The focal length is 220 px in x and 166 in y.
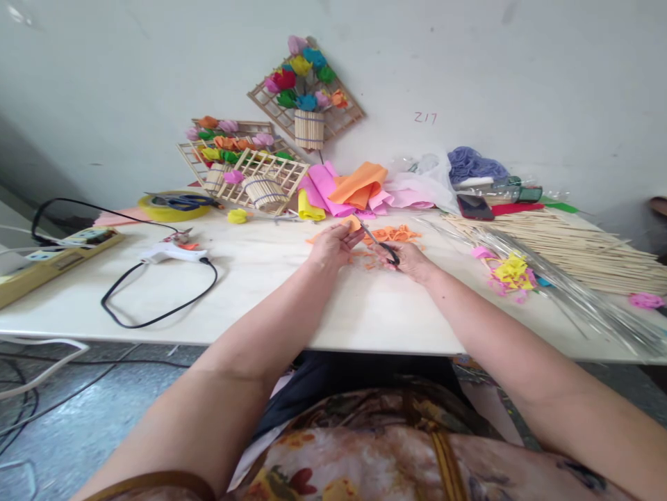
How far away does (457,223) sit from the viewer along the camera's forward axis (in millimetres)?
502

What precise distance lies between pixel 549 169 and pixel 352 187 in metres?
0.670

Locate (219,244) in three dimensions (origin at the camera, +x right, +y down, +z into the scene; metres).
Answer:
(-0.222, -0.016, 0.475)

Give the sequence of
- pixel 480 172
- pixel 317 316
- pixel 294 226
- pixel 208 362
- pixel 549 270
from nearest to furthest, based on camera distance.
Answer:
pixel 208 362 → pixel 317 316 → pixel 549 270 → pixel 294 226 → pixel 480 172

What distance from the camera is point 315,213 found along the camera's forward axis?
1.759 feet

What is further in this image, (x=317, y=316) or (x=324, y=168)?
(x=324, y=168)

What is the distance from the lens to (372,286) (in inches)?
13.84

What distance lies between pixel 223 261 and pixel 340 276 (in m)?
0.216

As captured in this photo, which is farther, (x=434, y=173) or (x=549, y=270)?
(x=434, y=173)

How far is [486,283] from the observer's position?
0.338 metres

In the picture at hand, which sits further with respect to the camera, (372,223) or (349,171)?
(349,171)

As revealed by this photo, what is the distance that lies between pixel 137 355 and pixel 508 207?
1624 millimetres

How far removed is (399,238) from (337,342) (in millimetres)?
290

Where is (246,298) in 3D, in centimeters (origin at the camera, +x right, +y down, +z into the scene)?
(-12.7, 9.6, 35.2)

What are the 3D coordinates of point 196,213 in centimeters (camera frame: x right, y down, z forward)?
(-32.6, -12.0, 58.6)

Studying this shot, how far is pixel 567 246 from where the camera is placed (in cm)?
39.4

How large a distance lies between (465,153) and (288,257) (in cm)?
61.3

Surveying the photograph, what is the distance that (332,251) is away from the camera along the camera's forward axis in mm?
351

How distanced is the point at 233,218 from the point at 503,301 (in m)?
0.570

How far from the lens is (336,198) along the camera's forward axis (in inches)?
20.97

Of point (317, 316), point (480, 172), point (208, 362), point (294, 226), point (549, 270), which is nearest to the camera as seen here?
point (208, 362)

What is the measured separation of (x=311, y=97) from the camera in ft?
1.786

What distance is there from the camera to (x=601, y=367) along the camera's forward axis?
0.898m
